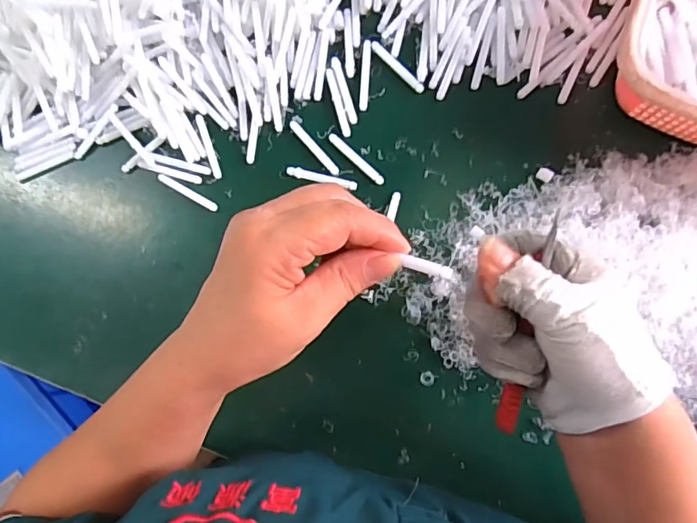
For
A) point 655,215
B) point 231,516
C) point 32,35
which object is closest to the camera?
point 231,516

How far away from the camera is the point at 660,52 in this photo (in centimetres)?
38.6

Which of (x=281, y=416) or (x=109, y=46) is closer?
(x=281, y=416)

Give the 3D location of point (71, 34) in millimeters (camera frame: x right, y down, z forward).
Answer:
(-231, -188, 419)

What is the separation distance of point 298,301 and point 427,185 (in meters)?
0.21

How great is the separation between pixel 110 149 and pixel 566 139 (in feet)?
1.26

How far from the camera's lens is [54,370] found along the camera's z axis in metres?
0.41

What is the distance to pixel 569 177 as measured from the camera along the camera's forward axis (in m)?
0.39

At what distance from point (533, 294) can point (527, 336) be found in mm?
30

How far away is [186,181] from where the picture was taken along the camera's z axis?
1.393ft

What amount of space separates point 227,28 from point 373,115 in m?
0.14

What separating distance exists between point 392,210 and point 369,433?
0.18 m

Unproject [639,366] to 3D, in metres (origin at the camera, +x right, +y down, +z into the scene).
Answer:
(0.141, 0.051, 0.243)

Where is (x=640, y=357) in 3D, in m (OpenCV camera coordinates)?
(0.143, 0.048, 0.246)

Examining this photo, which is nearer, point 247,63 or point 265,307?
point 265,307

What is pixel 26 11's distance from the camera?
41.6 centimetres

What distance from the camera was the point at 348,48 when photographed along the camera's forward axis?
17.02 inches

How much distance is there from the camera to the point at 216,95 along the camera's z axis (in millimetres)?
431

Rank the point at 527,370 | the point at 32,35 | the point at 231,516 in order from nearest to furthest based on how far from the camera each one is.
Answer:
the point at 231,516 → the point at 527,370 → the point at 32,35

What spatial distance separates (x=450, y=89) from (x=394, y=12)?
0.08 meters

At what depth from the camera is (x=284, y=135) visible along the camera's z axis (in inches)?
16.75

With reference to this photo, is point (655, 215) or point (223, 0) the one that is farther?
point (223, 0)

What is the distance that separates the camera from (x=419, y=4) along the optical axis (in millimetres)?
425
